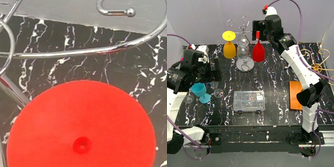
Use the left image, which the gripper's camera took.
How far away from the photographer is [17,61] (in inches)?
22.81

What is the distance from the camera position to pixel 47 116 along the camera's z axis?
0.545 ft

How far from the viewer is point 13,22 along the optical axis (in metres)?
0.617

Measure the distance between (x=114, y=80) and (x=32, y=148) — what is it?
0.390 m

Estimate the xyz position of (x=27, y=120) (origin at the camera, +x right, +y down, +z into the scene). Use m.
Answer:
(-0.029, 0.019, 0.164)

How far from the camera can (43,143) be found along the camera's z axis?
0.158 metres

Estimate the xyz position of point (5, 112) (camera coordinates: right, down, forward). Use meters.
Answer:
(-0.133, 0.050, 0.543)

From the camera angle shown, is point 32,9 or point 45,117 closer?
point 45,117

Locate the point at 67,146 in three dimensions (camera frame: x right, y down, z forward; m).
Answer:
(-0.008, 0.032, 0.158)

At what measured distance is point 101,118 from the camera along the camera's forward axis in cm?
16.5

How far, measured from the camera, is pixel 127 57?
1.801 feet

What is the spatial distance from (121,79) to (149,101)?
0.197 feet

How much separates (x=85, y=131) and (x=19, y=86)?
414mm

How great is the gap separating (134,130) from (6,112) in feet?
1.359

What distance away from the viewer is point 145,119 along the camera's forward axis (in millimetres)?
163

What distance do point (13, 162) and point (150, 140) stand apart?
2.68 inches

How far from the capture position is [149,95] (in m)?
0.516

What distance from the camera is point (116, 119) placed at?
0.165 meters
